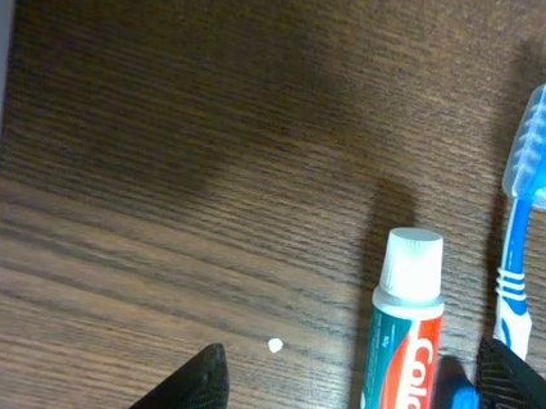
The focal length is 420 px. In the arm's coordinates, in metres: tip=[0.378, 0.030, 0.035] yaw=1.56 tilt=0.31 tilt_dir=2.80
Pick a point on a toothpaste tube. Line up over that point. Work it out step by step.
Toothpaste tube: pixel (408, 300)
Where the gripper would land: (323, 298)
Offset right in the picture ≈ 0.023 m
Offset up in the picture ≈ 0.006 m
Picture right, in the arm's axes = (cos(yaw), sin(yaw)) = (cos(1.56), sin(1.56)) = (0.011, 1.000)
Picture up, in the arm's axes = (-sin(yaw), cos(yaw)) = (-1.000, 0.011)
Move = offset right * picture right + offset up * picture up = 0.023 * (0.011, 1.000) + 0.006 * (-1.000, 0.011) = (-0.006, 0.023) m
New position = tip + move = (0.378, 0.030) + (-0.006, 0.023) = (0.372, 0.053) m
Length of the move = sqrt((-0.006)^2 + 0.023^2) = 0.024 m
Lined up before moving (within 0.02 m)? 0.024 >= 0.02, so no
